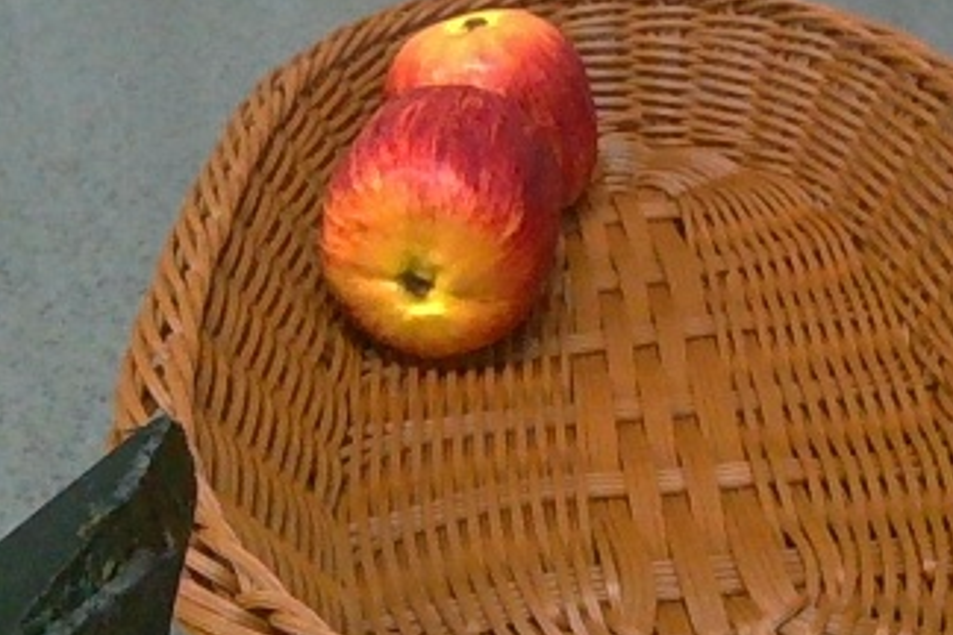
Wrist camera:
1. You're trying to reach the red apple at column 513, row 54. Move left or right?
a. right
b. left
b
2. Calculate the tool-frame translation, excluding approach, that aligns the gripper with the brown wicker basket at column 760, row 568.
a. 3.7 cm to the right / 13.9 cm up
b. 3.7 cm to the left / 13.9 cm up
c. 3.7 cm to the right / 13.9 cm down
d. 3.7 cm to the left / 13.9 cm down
c
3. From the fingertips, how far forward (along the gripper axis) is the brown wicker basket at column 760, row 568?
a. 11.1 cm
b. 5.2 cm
a
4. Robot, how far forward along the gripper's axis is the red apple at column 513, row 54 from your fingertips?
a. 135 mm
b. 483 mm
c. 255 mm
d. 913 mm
c
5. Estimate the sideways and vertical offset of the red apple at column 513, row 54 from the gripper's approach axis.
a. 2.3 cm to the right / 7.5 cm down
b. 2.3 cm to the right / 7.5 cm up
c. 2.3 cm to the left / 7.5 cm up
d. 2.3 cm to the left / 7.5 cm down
d
